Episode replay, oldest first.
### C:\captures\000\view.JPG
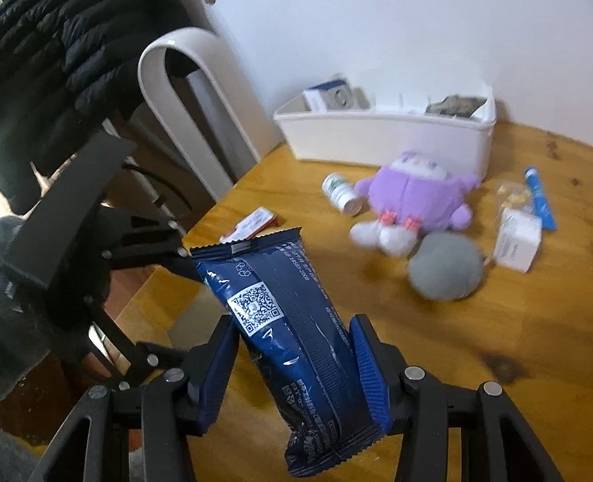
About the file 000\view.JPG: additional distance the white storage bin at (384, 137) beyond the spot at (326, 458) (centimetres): 24
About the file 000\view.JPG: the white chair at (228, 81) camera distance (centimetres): 39
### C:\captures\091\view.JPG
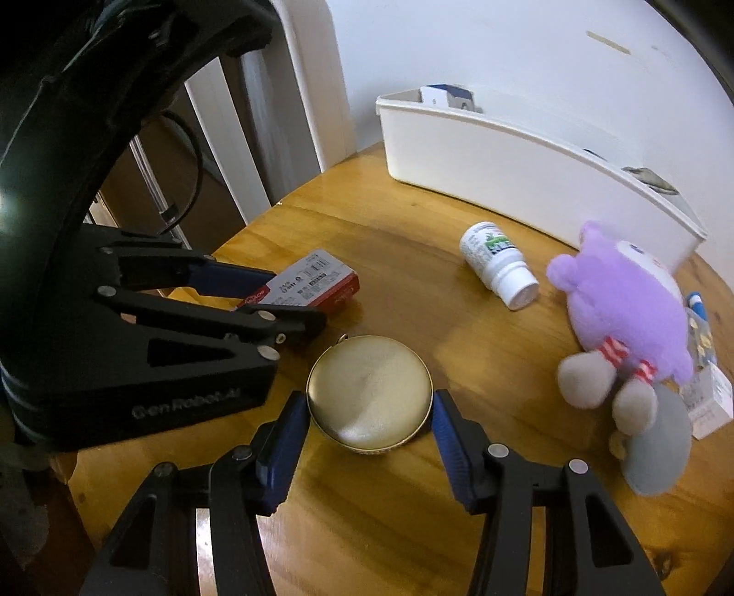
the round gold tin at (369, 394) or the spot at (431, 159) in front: round gold tin at (369, 394)
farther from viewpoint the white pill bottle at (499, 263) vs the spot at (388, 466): white pill bottle at (499, 263)
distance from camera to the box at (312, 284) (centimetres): 16
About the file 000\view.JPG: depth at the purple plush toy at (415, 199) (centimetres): 22
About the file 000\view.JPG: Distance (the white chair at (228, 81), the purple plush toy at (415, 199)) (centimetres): 36
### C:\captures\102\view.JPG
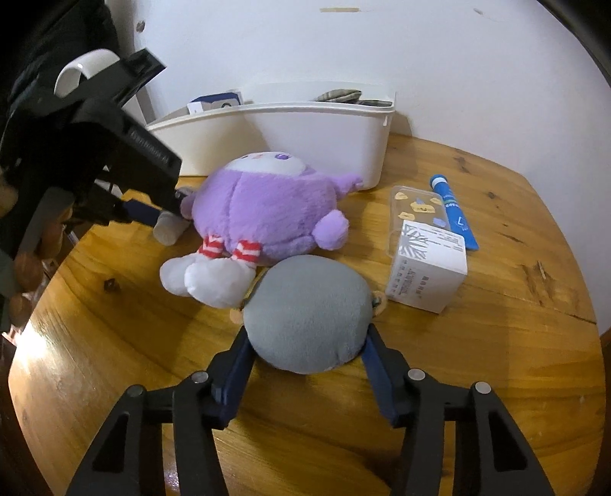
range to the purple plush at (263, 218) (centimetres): 12
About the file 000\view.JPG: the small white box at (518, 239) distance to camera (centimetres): 18
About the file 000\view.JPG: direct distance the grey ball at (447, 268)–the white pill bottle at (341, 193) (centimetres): 15
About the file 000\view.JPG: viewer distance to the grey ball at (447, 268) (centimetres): 20
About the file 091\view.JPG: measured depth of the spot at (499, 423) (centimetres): 12
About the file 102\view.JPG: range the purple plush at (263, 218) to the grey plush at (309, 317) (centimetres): 6
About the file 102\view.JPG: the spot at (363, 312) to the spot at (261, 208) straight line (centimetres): 7
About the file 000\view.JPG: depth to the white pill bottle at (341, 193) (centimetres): 30
